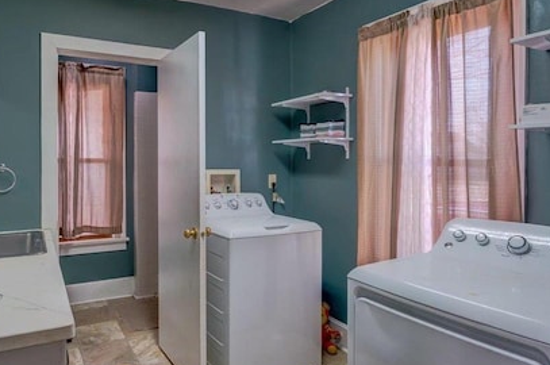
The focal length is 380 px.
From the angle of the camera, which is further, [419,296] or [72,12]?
[72,12]

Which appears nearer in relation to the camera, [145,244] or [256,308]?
[256,308]

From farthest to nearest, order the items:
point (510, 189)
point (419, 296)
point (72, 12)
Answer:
point (72, 12), point (510, 189), point (419, 296)

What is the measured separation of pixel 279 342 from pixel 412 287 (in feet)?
3.95

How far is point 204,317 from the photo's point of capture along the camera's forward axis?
2085 mm

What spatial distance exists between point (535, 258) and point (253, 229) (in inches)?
49.9

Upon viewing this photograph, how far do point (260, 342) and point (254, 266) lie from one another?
45 centimetres

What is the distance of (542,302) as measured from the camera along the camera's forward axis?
1280 millimetres

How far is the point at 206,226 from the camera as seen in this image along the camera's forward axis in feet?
6.93

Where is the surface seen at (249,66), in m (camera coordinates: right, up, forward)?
(-0.22, 0.95, 3.02)

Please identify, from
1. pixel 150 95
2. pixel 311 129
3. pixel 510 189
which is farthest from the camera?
pixel 150 95

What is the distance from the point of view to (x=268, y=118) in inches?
123

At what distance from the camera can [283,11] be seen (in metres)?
2.99

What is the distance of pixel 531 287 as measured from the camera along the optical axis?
1434 millimetres

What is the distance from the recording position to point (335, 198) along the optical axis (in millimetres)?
2863

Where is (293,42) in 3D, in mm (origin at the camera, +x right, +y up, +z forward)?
(148, 1205, 3189)

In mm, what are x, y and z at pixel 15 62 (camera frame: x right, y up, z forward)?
(-1621, 745, 2087)

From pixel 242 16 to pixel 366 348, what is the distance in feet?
8.17

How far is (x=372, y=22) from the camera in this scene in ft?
8.18

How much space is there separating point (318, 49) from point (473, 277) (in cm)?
202

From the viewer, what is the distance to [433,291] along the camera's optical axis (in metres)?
1.36

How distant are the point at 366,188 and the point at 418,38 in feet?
3.09

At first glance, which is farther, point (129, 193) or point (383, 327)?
point (129, 193)
